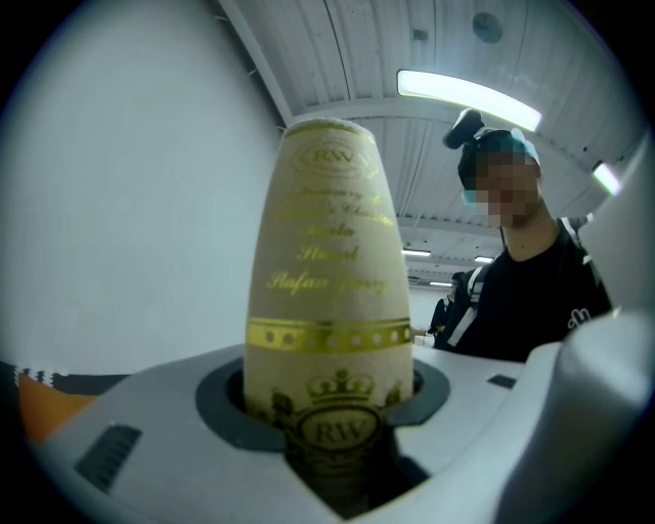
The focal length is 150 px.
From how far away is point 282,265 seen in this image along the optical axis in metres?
0.063

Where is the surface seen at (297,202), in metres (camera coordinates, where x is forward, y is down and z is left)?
(0.069, -0.029, 0.014)

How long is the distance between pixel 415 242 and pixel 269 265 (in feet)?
12.742

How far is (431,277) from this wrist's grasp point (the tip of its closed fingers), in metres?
5.301

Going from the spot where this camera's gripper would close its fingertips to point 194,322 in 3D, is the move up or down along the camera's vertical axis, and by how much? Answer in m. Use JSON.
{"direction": "down", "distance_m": 0.294}

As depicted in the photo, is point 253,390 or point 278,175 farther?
point 278,175

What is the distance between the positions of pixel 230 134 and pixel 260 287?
1.374 meters

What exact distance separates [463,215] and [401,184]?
57.12 inches

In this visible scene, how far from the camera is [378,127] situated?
1.335 meters

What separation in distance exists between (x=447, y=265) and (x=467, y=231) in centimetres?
173.3

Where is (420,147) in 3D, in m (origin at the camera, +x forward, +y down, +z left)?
(1.427, -1.374, -1.107)

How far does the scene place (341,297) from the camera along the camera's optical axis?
59mm

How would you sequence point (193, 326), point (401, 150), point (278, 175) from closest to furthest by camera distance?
point (278, 175) < point (193, 326) < point (401, 150)

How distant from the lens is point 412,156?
1.562m

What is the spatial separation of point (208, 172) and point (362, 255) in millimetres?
1138

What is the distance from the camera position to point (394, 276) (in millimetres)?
67

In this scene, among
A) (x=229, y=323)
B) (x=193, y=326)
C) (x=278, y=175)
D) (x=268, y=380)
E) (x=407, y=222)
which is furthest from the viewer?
(x=407, y=222)

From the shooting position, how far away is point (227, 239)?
946 mm

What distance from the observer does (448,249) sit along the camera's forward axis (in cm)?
325.2

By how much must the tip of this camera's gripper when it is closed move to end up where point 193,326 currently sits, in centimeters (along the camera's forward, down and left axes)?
(57.4, 31.7, 77.3)

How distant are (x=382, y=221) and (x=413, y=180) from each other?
8.250 ft

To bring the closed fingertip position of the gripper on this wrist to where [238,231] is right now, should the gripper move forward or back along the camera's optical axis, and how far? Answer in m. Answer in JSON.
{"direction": "forward", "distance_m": 0.934}

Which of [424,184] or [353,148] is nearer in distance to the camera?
[353,148]

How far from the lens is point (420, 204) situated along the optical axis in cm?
234.1

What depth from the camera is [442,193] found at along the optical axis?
78.11 inches

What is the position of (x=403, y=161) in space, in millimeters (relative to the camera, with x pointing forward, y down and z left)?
(1671, -1319, -991)

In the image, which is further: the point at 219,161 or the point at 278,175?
the point at 219,161
